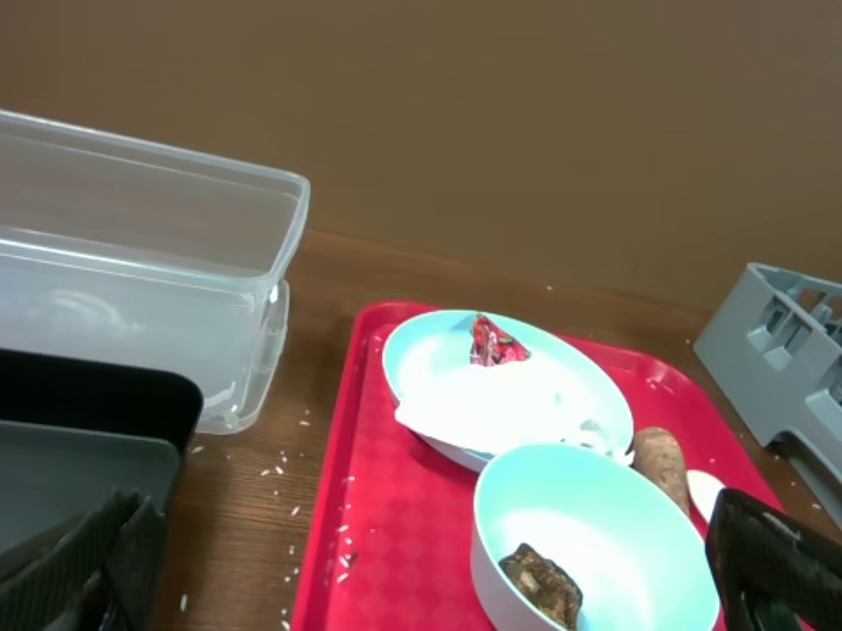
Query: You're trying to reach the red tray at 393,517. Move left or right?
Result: left
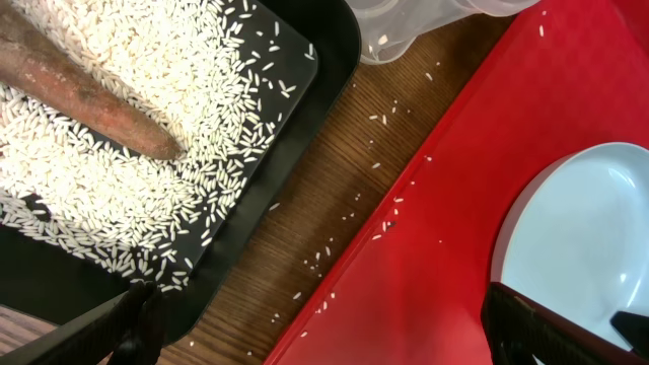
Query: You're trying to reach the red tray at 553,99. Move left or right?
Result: right
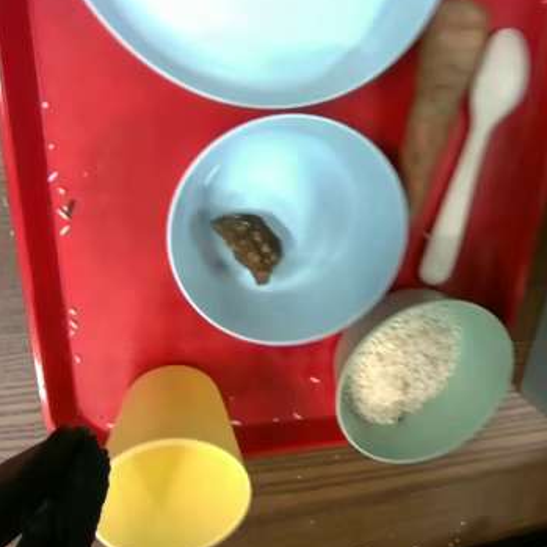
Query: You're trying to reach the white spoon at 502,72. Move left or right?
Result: right
